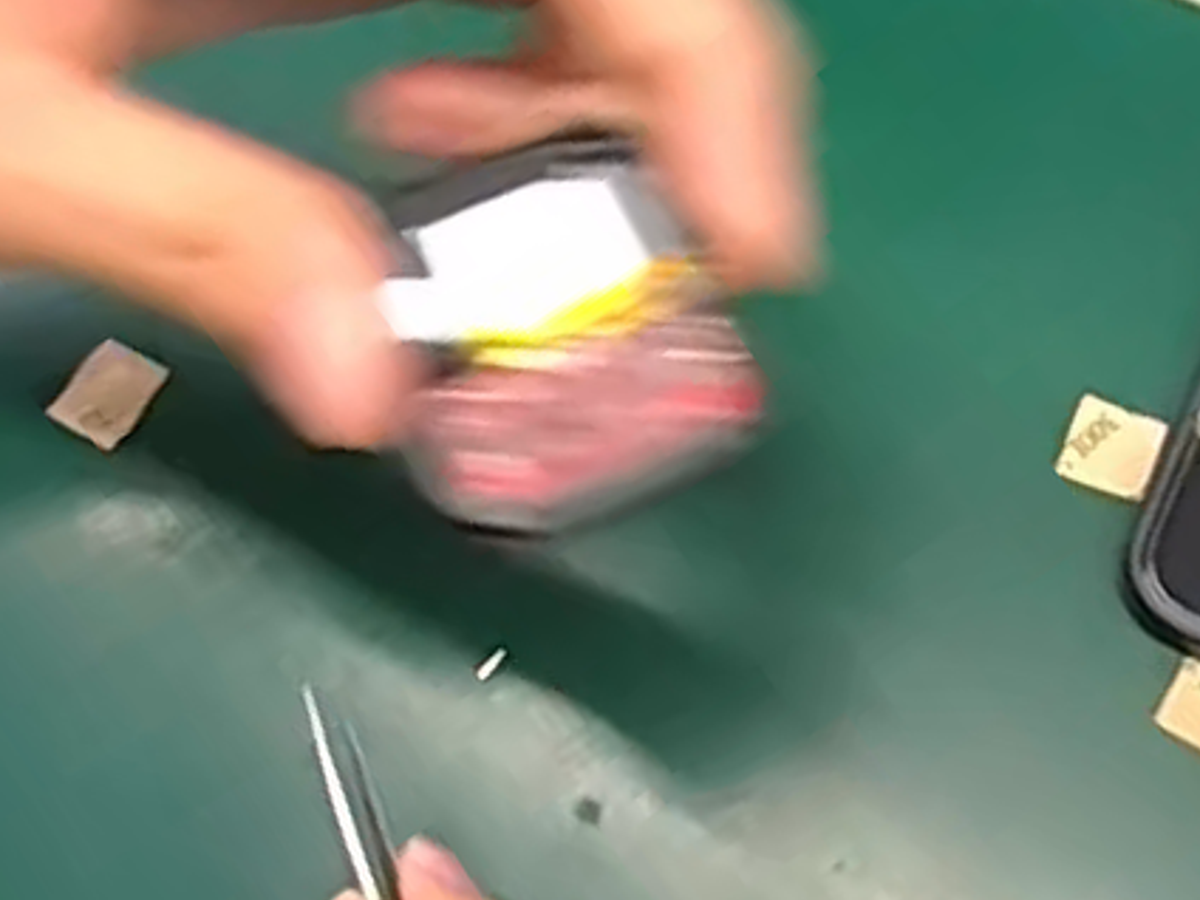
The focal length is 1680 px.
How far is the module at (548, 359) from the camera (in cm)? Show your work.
Edge pixels: (573, 134), (571, 528)
Physical size: about 4.3 cm
Size in the image = sqrt((573 - 571)^2 + (528 - 134)^2) = 394 px
Distance = focal length * physical size / size in the image = 1680 * 4.3 / 394 = 18.3 cm
